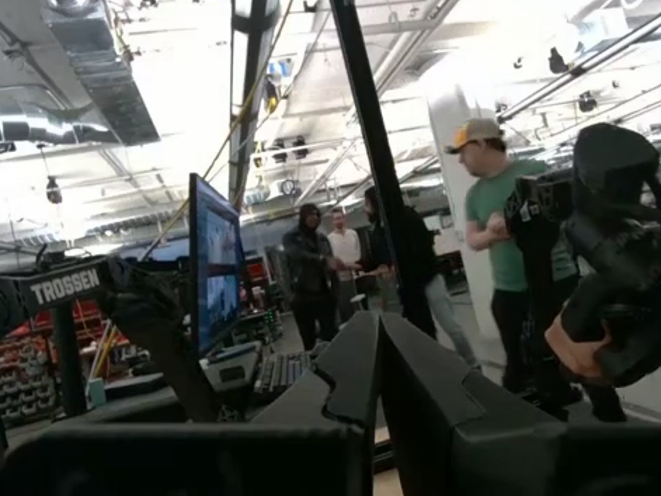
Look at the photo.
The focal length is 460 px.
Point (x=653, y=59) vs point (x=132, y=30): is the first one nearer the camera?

no

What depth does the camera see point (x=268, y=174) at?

Around 4.95m.

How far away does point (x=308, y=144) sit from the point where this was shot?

I'd estimate 4.99m.

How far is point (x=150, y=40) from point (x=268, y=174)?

Straight line: 2.18m.

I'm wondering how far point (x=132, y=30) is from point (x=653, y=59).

The distance is about 4.29m.

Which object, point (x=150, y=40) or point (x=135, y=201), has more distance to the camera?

Probably point (x=135, y=201).

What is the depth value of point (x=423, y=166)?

It's about 4.64m away.

